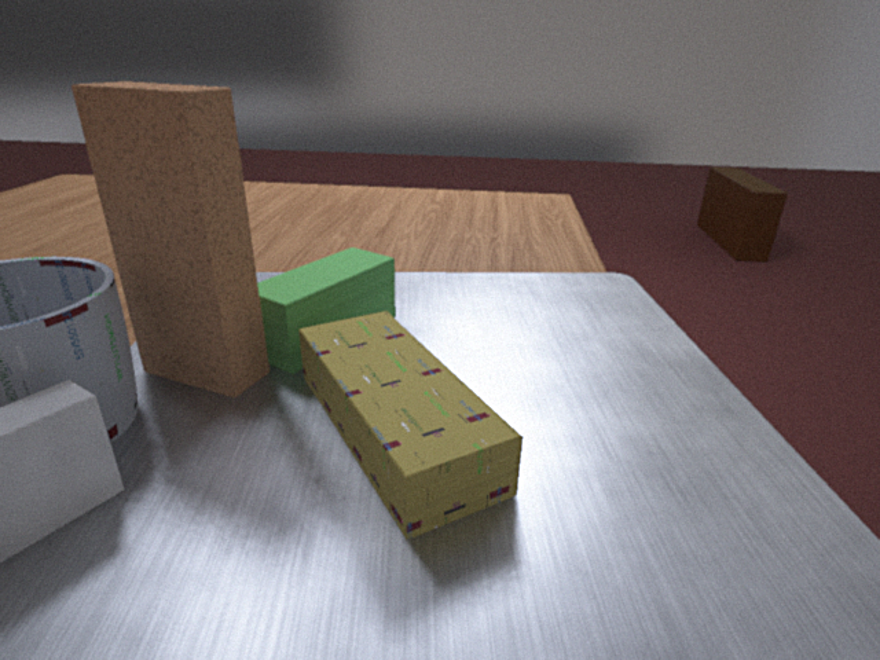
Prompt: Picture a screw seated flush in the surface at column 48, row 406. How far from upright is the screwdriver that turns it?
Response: 1 degree

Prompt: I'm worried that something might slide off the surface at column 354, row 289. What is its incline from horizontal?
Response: 90 degrees

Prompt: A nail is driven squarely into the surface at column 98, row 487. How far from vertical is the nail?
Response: 90 degrees

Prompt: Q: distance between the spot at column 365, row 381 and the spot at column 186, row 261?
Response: 13 cm

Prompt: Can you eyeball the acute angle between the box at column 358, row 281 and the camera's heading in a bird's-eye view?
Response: 34 degrees

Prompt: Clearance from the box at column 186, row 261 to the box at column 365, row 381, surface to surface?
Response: 3 cm

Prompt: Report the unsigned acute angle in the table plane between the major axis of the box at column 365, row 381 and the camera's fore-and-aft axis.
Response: 29 degrees

